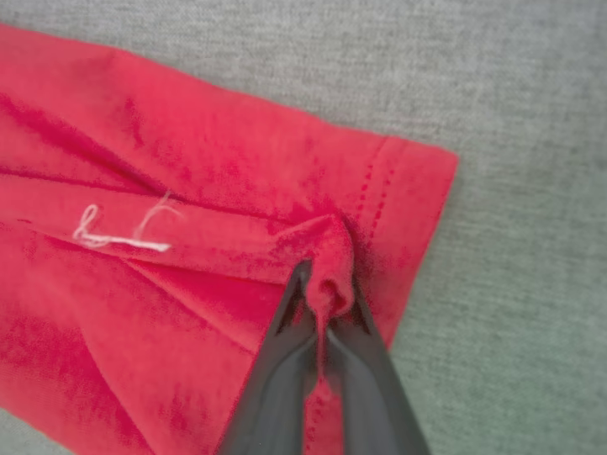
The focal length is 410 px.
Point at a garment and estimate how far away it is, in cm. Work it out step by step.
Location: (33, 228)
Opposite edges: (15, 416), (126, 53)
Span in pixels = sqrt((126 - 15)^2 + (416 - 53)^2) = 380 px
Physical span ≈ 12.4 cm
Depth = focal length * physical span / span in pixels = 410 * 12.4 / 380 = 13.4 cm
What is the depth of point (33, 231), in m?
0.130
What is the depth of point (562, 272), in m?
0.097
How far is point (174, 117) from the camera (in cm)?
11.3
